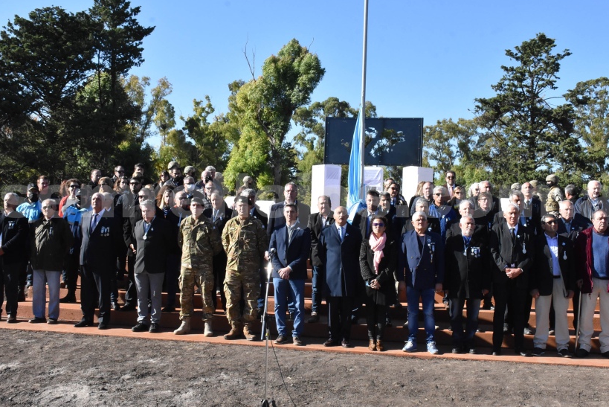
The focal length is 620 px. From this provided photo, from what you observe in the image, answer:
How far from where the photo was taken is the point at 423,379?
6729 mm

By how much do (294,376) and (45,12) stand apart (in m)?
27.7

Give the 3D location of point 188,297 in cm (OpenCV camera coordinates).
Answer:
(-159, 128, 852)

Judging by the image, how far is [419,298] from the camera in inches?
320

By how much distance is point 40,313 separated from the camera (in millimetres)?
9541

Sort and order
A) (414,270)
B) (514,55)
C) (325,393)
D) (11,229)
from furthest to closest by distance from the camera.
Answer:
(514,55) → (11,229) → (414,270) → (325,393)

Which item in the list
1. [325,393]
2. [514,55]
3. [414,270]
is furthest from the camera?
[514,55]

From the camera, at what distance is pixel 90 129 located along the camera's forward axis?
27.8m

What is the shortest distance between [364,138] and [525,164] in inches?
962

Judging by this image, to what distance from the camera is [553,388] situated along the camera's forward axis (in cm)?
647

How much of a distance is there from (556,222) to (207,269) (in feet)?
15.1

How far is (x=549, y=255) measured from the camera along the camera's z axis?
302 inches

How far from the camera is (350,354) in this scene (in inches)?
303

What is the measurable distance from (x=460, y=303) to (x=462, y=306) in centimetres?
9

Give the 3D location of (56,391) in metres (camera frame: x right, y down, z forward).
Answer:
(-2.66, 2.01, 6.71)

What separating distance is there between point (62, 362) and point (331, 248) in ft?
11.7

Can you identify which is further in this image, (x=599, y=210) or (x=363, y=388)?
(x=599, y=210)

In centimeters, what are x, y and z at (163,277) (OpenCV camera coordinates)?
(-198, 103, 874)

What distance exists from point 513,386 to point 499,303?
1.33 m

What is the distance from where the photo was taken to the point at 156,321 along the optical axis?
873cm

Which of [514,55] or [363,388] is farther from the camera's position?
[514,55]

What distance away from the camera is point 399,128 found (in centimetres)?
1517

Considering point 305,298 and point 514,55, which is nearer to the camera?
point 305,298
